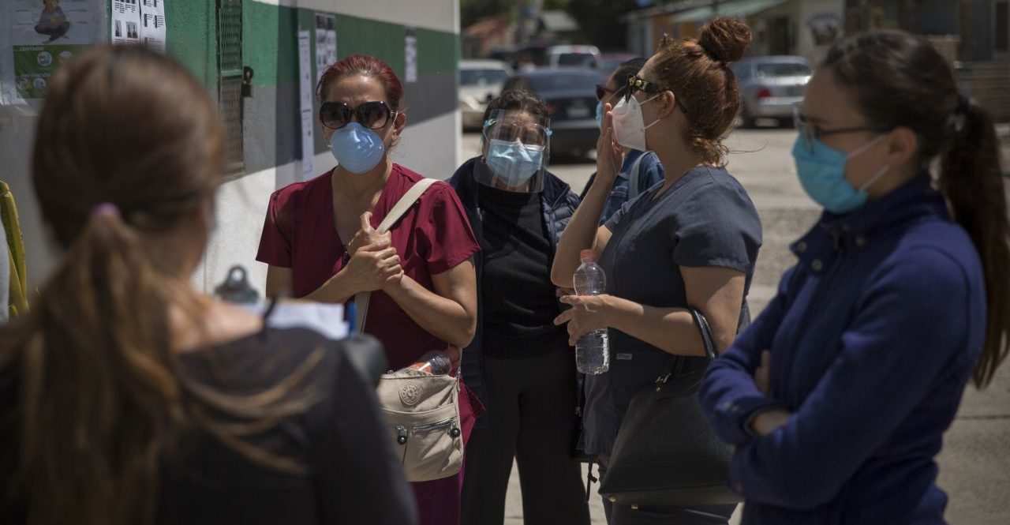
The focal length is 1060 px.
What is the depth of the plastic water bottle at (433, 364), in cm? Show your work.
Edges: (409, 366), (453, 365)
Actual span ≈ 13.1 cm
Apparent span = √((453 − 409)² + (366 − 365)²) = 44 px
Depth = focal length × actual span ÷ apparent span = 1060 × 13.1 ÷ 44 = 315.6 cm
